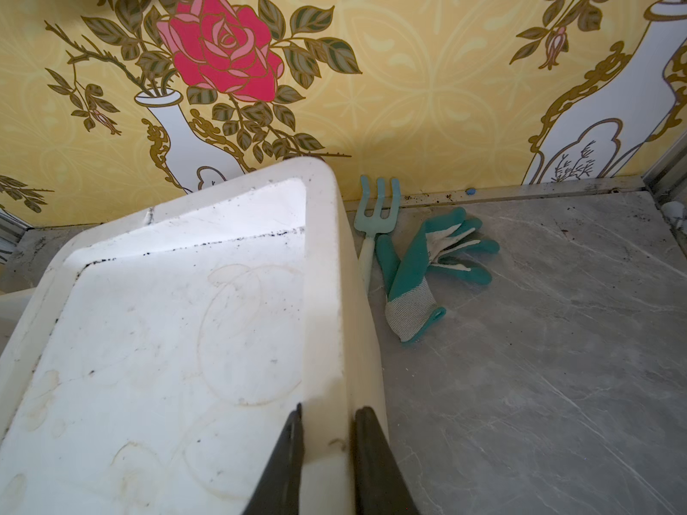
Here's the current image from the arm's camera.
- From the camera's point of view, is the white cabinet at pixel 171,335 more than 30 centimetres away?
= Nope
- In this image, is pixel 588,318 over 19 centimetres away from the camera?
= Yep
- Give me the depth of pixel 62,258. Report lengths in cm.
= 21.2
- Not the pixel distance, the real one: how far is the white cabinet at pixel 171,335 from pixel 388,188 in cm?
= 37.5
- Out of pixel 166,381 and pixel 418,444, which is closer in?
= pixel 166,381
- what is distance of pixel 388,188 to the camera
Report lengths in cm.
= 46.2
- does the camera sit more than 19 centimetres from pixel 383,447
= Nope
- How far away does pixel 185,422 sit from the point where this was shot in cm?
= 12.9
